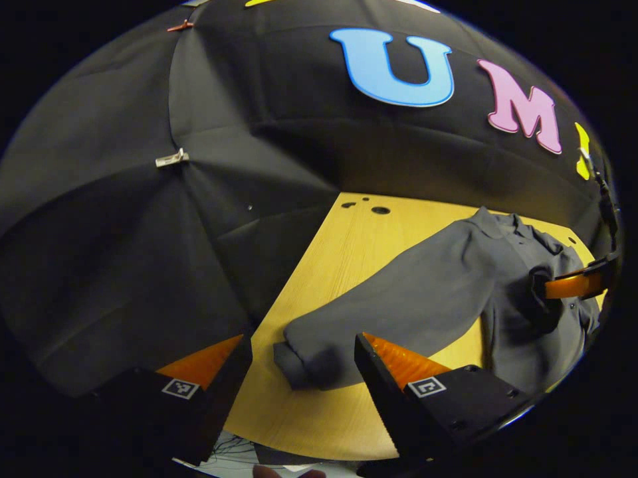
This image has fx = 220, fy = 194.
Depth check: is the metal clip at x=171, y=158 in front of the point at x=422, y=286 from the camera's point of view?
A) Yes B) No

B

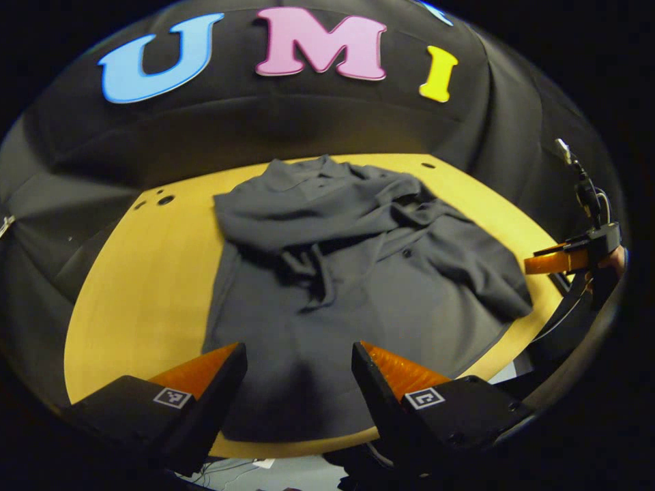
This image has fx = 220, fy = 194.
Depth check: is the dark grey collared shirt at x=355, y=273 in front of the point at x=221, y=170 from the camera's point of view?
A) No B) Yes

B

